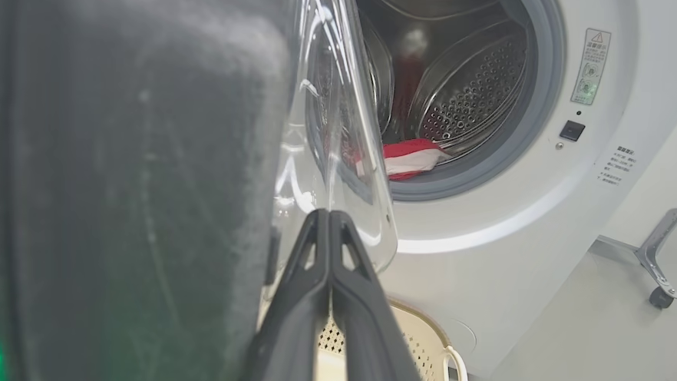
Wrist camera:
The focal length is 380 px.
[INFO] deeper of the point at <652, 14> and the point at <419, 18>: point at <419, 18>
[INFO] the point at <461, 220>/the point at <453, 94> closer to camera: point at <461, 220>
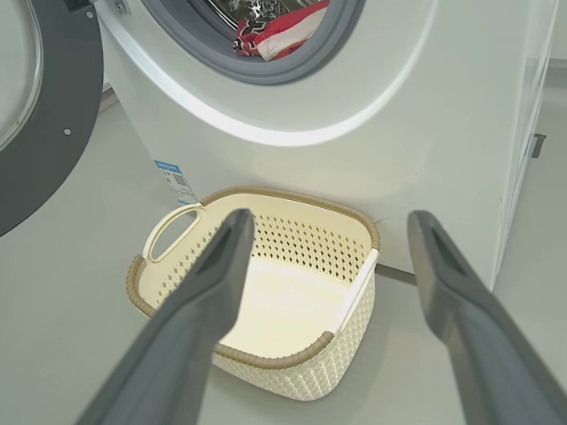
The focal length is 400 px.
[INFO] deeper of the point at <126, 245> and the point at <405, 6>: point at <126, 245>
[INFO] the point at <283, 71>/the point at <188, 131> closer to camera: point at <283, 71>
